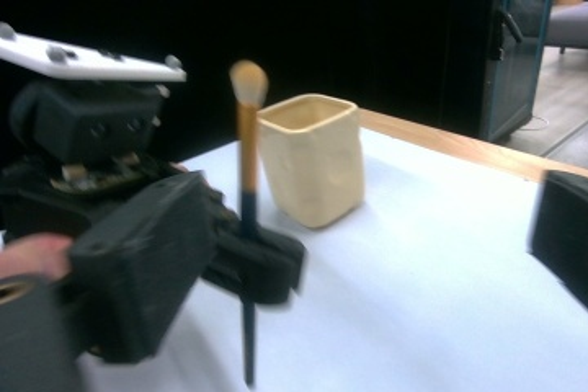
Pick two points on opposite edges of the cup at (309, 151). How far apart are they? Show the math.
Actual span ≈ 13.7 cm
Endpoints: (304, 96), (318, 226)
Span in pixels = √((318 - 304)² + (226 - 96)²) = 131 px
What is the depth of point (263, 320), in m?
0.27
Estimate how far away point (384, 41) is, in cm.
139.1
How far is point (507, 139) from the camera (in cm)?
205.5
